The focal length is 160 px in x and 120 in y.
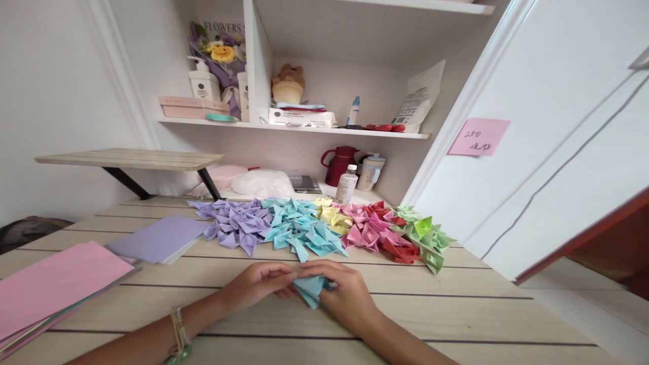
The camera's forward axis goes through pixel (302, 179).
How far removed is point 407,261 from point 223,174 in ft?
2.490

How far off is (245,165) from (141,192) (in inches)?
18.69

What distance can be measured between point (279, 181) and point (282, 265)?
17.47 inches

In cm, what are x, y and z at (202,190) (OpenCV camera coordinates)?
(-35.4, 5.4, 57.1)

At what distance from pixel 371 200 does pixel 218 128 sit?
0.892 metres

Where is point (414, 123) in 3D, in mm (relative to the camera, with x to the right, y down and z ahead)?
(364, -238, 515)

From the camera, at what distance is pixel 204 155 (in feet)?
1.594

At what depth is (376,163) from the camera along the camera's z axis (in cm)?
71.6

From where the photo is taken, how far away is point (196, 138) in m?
0.859

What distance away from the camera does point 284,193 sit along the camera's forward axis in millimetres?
650

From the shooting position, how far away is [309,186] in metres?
0.802

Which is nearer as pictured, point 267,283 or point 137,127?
point 267,283

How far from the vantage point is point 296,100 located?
2.141ft

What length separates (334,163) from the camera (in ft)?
2.681

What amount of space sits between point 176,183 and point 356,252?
25.82 inches

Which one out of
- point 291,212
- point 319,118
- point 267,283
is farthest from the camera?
point 319,118

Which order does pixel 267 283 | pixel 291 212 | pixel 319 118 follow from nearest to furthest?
pixel 267 283
pixel 291 212
pixel 319 118

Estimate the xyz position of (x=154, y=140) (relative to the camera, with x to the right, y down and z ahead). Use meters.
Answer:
(-0.443, -0.154, 0.484)

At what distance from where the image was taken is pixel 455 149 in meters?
0.506

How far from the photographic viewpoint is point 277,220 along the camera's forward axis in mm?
428

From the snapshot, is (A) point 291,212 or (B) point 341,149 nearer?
(A) point 291,212

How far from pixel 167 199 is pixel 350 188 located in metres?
0.649
